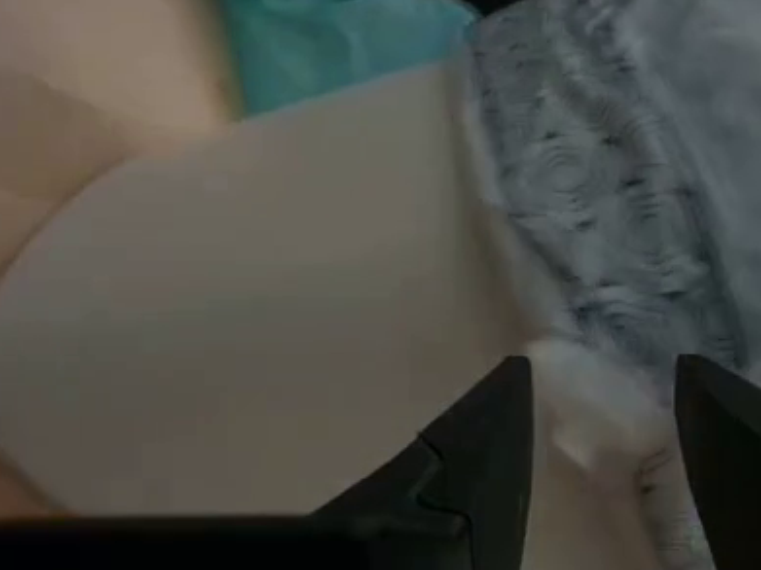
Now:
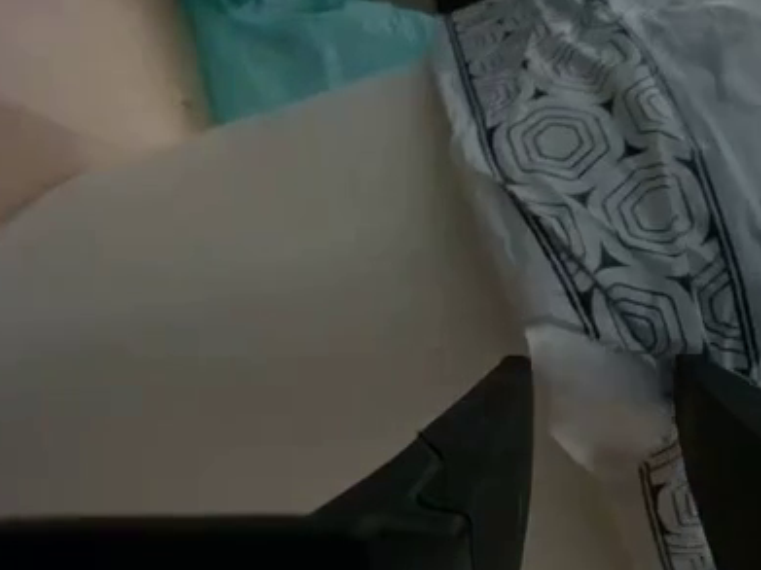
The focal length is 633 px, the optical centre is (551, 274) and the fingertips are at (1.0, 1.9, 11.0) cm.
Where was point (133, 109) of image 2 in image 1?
[170, 96]
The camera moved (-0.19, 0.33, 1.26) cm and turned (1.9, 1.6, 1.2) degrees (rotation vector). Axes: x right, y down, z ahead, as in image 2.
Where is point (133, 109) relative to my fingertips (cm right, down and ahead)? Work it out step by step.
In image 1: (170, 96)
Lens distortion: small
With the camera's turn undone = (170, 96) rotated by (-1.9, -1.6, -1.2) degrees = (145, 124)
Shift in y = 124 − 109 = 15 px
Pixels from centre = 124 − 274 = -150 px
Depth = (focal length × move down − pixels from centre × move ahead) ÷ shift = (633 × 0.33 − (-150) × 1.26) ÷ 15 = (208.89 − (-189)) ÷ 15 = 397.89 ÷ 15 = 26.5 cm
Right of the camera ≈ -17.7 cm
Down from the camera ≈ -7.0 cm
From the fingertips = (right, down, depth) − fingertips = (-17.7, -7.0, 26.5) − (1.0, 1.9, 11.0) = (-18.7, -8.9, 15.5) cm
If I closed now, would that point be between the fingertips? no
